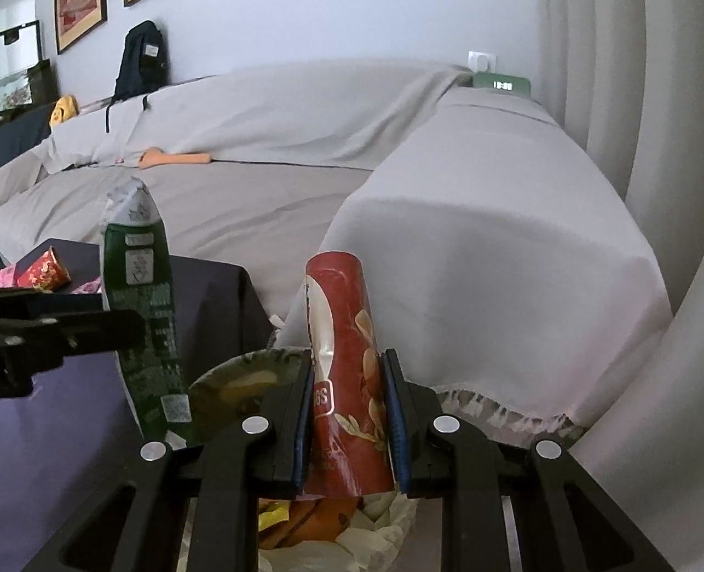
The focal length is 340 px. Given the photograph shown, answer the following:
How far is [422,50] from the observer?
0.834 metres

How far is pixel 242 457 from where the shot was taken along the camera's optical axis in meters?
0.066

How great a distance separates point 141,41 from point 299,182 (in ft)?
3.665

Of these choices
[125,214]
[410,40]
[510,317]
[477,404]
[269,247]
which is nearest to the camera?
[125,214]

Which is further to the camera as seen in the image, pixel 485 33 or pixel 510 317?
pixel 485 33

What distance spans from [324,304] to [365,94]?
2.685 ft

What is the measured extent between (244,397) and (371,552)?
0.635 feet

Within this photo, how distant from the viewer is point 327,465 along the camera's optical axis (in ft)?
0.263

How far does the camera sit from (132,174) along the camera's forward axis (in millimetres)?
992

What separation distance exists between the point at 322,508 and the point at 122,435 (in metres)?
0.187

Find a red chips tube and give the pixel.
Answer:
[342, 336]

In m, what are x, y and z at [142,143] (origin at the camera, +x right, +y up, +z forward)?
(-0.843, 0.569, 1.084)

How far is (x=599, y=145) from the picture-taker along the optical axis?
326 millimetres

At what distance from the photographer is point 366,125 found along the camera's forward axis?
0.795m

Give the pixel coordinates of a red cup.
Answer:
(44, 270)

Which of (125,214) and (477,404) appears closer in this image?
(125,214)

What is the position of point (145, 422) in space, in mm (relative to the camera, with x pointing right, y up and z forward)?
(-108, -73, 145)

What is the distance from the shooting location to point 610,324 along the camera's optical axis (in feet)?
0.728

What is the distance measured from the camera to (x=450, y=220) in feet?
0.779

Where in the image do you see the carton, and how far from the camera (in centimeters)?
(145, 303), 13.9 centimeters
